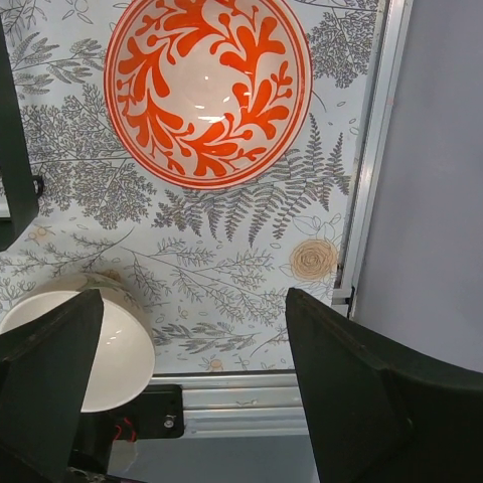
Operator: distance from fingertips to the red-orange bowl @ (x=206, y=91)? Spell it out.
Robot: Sixteen centimetres
